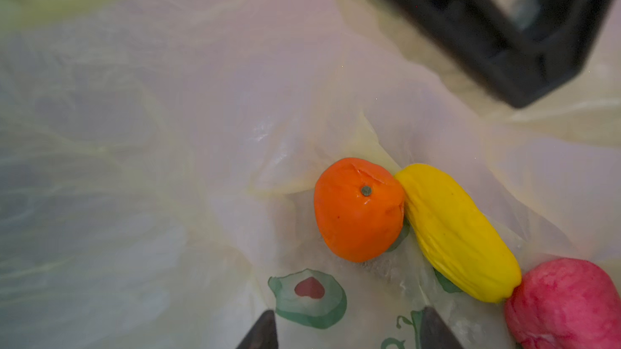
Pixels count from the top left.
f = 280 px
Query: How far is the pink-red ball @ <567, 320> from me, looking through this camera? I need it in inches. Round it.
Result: Around 7 inches
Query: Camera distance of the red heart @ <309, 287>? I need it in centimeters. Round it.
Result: Around 22 centimeters
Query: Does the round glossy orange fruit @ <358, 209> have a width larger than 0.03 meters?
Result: Yes
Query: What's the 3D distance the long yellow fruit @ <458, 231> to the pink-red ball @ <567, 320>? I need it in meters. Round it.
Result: Around 0.08 meters
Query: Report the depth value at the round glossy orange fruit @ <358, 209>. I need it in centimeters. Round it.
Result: Around 20 centimeters
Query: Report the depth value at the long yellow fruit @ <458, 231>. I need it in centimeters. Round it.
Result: Around 21 centimeters
